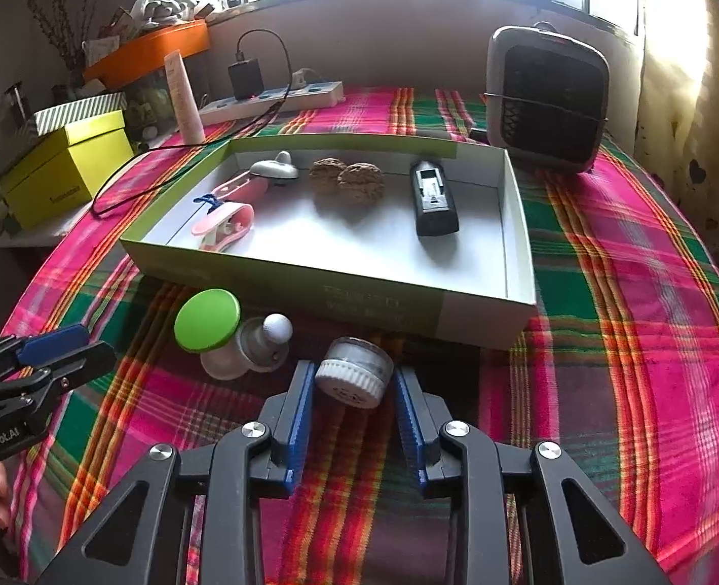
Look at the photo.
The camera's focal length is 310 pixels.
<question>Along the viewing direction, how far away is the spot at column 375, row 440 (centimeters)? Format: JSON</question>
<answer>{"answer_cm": 11}</answer>
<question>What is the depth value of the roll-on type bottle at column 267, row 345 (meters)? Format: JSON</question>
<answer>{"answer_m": 0.13}</answer>
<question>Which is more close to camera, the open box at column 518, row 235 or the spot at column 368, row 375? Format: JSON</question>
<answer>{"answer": "spot at column 368, row 375"}</answer>
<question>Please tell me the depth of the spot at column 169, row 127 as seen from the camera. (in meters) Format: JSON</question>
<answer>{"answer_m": 0.47}</answer>
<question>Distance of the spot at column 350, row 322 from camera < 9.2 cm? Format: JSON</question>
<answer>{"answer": false}</answer>
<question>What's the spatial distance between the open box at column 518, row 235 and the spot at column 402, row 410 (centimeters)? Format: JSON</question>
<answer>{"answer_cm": 11}</answer>
